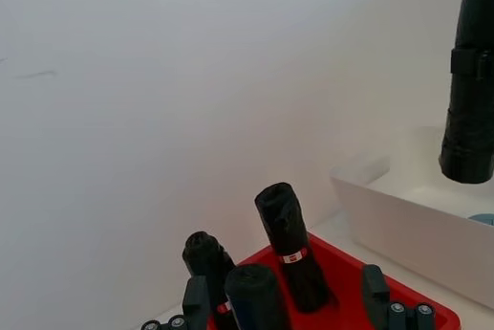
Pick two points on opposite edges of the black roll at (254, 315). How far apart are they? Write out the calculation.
Physical size ≈ 3.8 cm
Opposite edges: (236, 321), (285, 307)
Size in the image = √((285 - 236)² + (321 - 307)²) = 51 px
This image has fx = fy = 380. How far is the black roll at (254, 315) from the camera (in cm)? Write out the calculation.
Depth = focal length · physical size / size in the image = 380 · 3.8 / 51 = 28.3 cm
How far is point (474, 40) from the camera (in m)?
0.277
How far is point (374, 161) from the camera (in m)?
0.591
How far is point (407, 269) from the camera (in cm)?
47.5
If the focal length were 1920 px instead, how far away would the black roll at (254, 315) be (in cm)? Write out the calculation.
Depth = focal length · physical size / size in the image = 1920 · 3.8 / 51 = 143.1 cm
